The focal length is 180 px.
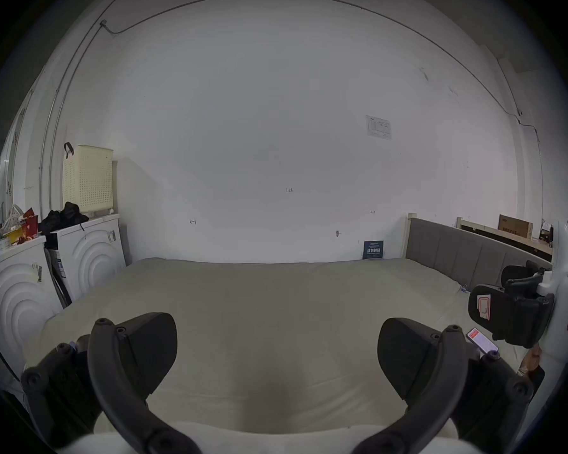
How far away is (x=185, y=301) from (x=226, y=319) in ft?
0.729

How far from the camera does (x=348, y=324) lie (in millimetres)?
543

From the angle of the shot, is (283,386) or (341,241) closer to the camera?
(283,386)

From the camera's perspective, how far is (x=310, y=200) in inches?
44.85

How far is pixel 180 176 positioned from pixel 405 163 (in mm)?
1632

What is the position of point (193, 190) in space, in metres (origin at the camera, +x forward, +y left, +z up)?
(1.065, 0.585, 0.241)

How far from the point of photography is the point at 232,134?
1026 millimetres

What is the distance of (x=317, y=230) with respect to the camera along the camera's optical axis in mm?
1176

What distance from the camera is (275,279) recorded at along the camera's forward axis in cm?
89.6

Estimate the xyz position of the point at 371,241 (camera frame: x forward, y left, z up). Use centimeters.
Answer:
(122.6, -64.0, -10.0)

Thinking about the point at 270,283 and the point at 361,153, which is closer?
the point at 270,283

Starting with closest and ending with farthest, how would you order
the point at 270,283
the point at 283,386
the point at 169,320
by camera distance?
1. the point at 169,320
2. the point at 283,386
3. the point at 270,283

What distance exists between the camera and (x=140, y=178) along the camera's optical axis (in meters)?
1.006

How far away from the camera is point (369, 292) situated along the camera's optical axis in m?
0.737

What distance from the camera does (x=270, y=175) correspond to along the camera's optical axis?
1092mm

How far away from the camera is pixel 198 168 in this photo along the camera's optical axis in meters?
1.045

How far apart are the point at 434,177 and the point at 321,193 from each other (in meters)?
1.103

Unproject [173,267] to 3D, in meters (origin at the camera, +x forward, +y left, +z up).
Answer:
(0.967, 0.687, -0.247)

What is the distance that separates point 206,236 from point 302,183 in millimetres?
712

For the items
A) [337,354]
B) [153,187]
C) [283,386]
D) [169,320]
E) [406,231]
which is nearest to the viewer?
[169,320]

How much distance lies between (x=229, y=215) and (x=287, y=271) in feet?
1.647

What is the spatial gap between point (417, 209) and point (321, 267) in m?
0.973
